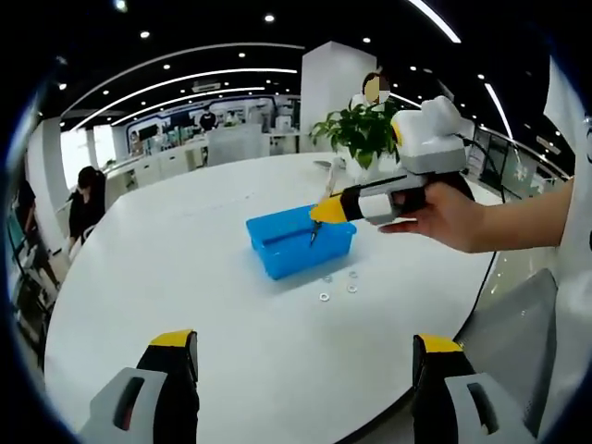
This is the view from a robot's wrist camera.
Question: The big white table at (166, 278) is how far from the camera? (Unit: m)
Answer: 0.286 m

Question: Need depth of the point at (220, 290) from the camera. (Unit: m)
Answer: 0.279 m

Question: Camera distance of the point at (263, 359)? (Unit: m)
Answer: 0.197 m

Question: how much deeper in the frame is the point at (276, 97) than the point at (335, 96)
(Unit: m)
Answer: 1.962 m

Question: I'm trying to figure out if the point at (214, 360) or the point at (194, 245) is closer to the camera. Which?
Answer: the point at (214, 360)

